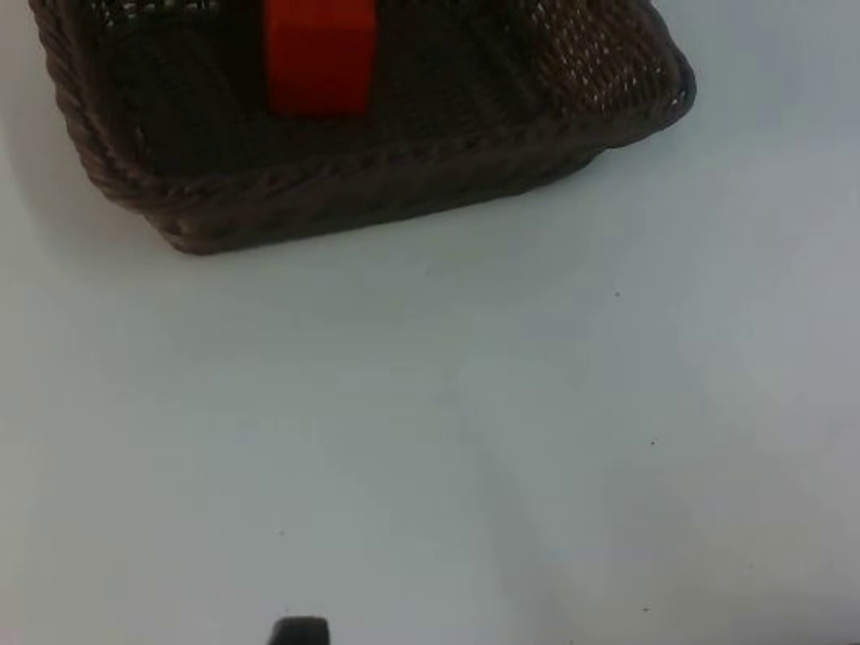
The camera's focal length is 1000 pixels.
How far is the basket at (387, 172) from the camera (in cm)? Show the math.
Actual span ≈ 27.3 cm
Edges: (67, 128), (664, 128)
Apparent span = 664 − 67 = 597 px
Depth = focal length × actual span / apparent span = 1000 × 27.3 / 597 = 45.7 cm
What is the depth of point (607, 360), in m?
0.483
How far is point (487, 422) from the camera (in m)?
0.457
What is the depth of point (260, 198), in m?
0.413
